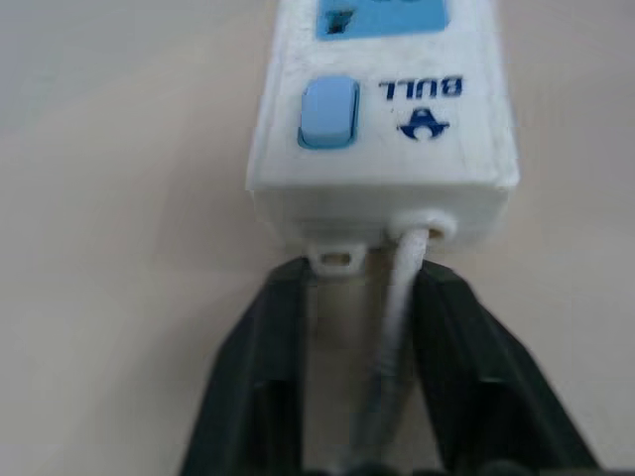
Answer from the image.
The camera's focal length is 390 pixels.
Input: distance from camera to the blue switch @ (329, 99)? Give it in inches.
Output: 3.7
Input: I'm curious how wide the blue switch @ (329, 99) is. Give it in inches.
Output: 0.5
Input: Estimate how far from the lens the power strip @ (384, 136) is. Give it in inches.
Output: 3.5
